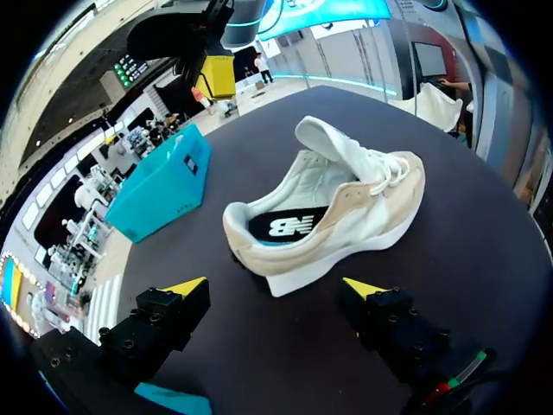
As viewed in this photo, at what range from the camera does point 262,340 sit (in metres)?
0.184

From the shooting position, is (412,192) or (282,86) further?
(282,86)

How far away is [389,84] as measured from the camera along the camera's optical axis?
217.1 centimetres

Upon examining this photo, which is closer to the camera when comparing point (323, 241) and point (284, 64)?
point (323, 241)

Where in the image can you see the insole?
(281,226)

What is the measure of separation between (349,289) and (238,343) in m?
0.183

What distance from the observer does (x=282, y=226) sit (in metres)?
0.194

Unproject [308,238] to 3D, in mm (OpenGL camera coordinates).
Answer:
(30, -23, -156)

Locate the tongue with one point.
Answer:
(332, 143)

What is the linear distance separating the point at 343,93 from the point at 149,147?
287.06 inches

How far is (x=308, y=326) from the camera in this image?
17.8 cm

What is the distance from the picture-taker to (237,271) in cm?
26.6

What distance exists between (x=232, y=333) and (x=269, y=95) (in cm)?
559.8

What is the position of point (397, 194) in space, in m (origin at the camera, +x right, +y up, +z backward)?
(0.138, 0.019, -0.172)

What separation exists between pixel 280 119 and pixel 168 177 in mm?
447

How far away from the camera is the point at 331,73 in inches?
145.23

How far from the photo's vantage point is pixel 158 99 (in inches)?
209.78

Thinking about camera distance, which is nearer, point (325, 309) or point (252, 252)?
point (252, 252)

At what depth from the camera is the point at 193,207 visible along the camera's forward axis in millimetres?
427
